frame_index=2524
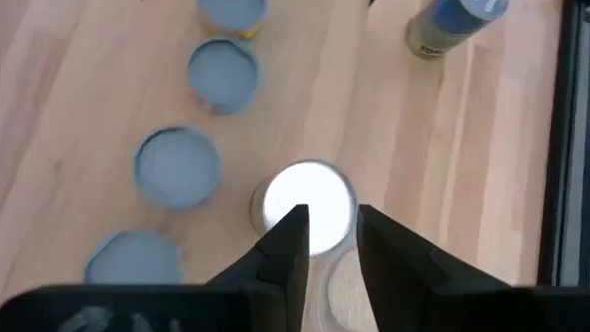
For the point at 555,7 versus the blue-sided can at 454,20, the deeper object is the point at 555,7.
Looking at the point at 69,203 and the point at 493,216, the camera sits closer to the point at 69,203.
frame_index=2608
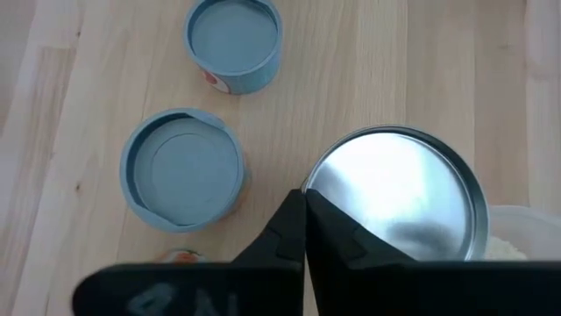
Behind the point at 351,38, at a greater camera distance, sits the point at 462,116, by 38 mm.
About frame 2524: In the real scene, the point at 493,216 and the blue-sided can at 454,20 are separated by 255 mm, point to point.
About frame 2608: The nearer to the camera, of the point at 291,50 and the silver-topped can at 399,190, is the silver-topped can at 399,190.
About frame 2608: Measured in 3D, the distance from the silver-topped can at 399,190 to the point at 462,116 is 189 mm.
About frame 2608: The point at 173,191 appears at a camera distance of 149 mm.
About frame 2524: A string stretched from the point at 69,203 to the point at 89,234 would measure 35 mm.
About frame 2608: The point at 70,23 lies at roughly 267 mm from the camera.
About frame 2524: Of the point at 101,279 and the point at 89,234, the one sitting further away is the point at 89,234.
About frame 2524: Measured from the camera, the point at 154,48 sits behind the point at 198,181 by 103 mm.
